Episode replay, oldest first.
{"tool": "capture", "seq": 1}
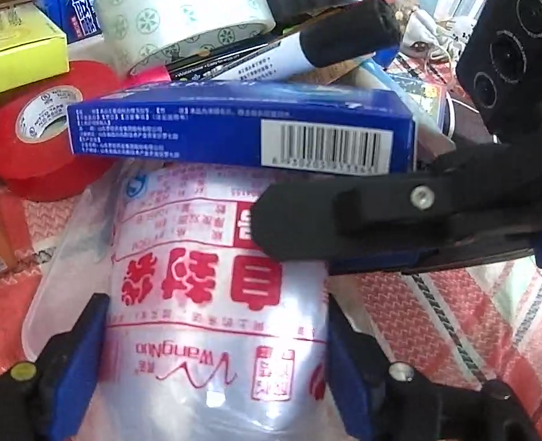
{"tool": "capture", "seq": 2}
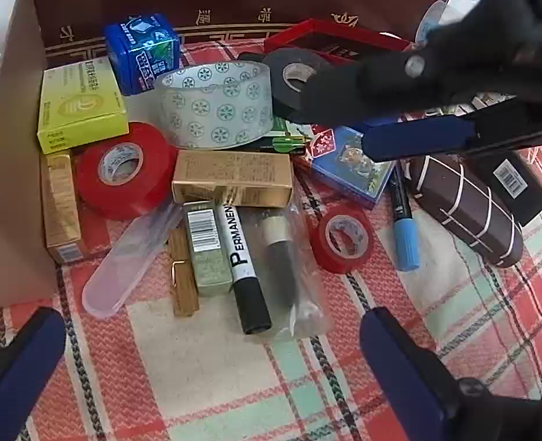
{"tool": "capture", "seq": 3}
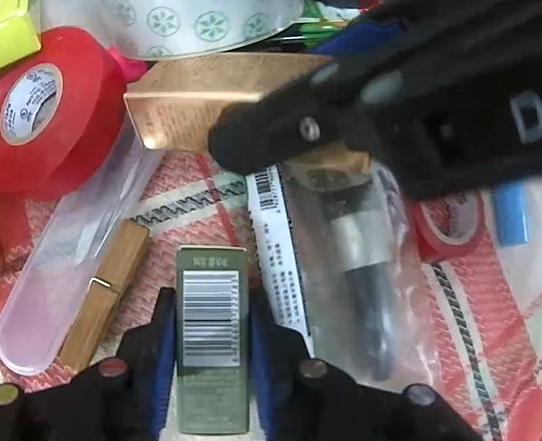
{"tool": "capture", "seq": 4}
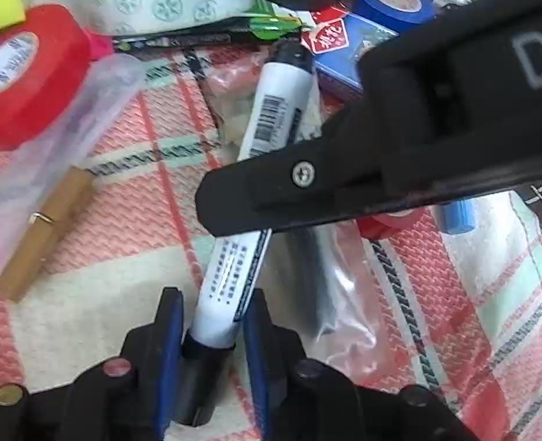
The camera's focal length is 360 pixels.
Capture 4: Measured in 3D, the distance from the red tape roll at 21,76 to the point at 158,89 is seven centimetres.
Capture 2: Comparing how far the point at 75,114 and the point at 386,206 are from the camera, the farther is the point at 386,206.
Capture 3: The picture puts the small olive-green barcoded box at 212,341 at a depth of eleven centimetres.
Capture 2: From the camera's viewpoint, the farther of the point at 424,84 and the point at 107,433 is the point at 107,433.
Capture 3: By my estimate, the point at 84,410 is six centimetres from the camera.
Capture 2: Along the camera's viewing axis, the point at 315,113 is thirteen centimetres out.
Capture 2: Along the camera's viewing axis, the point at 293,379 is twenty-one centimetres out.
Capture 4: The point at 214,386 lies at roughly eleven centimetres from the camera.
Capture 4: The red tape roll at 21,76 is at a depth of eleven centimetres.
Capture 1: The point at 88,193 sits fifteen centimetres from the camera.
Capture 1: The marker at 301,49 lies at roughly fourteen centimetres from the camera.
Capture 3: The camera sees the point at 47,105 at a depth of thirteen centimetres.
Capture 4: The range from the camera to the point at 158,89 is sixteen centimetres.
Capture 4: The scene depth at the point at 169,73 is sixteen centimetres.
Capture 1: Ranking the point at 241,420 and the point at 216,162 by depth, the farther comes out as the point at 216,162.
